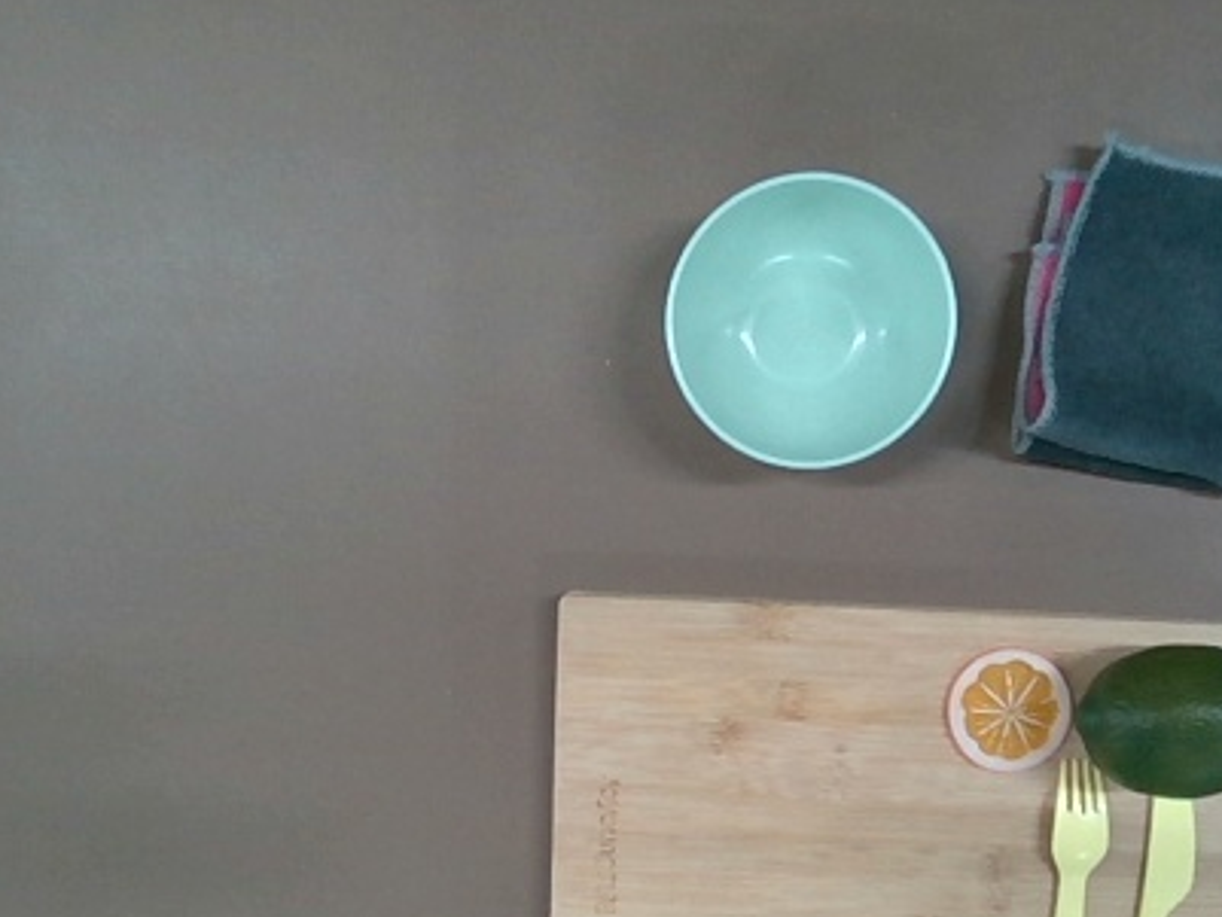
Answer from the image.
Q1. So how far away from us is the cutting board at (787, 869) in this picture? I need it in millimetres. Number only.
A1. 562

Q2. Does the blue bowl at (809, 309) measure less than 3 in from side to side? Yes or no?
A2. no

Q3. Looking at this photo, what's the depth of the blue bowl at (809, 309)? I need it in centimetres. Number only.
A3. 52.0

